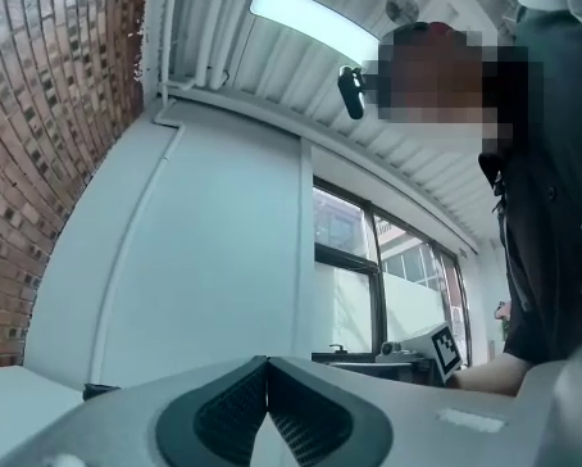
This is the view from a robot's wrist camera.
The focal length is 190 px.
Along the optical axis, what's the offset from the spot at pixel (87, 294) to the spot at pixel (407, 148)? Report lengths in cm. Just the number.
140
Depth of the spot at pixel (132, 339) from the viewer? Report lengths in cm. Just the number.
55
Say the depth of the spot at pixel (365, 255). Report lengths in cm. Just the number.
192
